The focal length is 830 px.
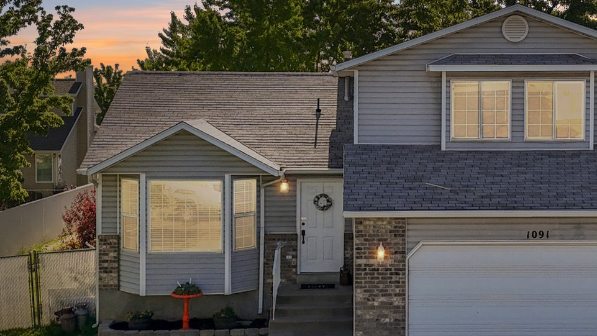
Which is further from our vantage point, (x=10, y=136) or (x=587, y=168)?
(x=10, y=136)

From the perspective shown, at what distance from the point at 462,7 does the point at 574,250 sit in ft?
92.4

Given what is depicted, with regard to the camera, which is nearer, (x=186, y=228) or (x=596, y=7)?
(x=186, y=228)

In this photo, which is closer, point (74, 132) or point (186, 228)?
point (186, 228)

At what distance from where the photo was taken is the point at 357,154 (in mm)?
16353

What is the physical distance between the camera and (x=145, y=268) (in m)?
17.3

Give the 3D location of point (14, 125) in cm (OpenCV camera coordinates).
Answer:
(-949, -142, 2929)

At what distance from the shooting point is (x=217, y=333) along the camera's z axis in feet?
55.5

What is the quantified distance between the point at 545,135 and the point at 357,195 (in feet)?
14.3

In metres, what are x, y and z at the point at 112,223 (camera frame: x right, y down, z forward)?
(-3.85, 1.18, 17.95)

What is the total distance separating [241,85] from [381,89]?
6320 millimetres

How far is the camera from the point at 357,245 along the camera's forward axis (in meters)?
14.5

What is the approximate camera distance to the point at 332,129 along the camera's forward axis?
19.9 metres

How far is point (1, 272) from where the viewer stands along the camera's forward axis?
17887 millimetres

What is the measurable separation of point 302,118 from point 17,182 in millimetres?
13143

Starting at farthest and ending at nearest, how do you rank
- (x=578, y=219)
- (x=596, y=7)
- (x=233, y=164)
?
(x=596, y=7)
(x=233, y=164)
(x=578, y=219)

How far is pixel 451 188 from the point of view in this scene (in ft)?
48.7

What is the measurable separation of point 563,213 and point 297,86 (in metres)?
9.85

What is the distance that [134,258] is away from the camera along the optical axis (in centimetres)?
1751

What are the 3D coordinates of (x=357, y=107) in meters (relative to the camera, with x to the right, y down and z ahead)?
(1.20, -1.22, 16.68)

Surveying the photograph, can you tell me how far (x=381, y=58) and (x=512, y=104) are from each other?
2789mm

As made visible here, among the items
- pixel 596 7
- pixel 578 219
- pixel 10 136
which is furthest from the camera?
pixel 596 7

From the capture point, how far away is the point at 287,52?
44312 millimetres
